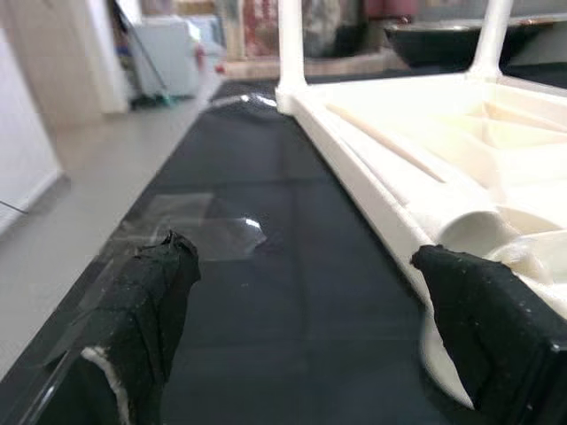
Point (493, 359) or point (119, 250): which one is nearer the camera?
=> Point (493, 359)
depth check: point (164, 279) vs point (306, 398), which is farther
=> Point (306, 398)
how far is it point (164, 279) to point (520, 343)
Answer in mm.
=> Roughly 70 mm
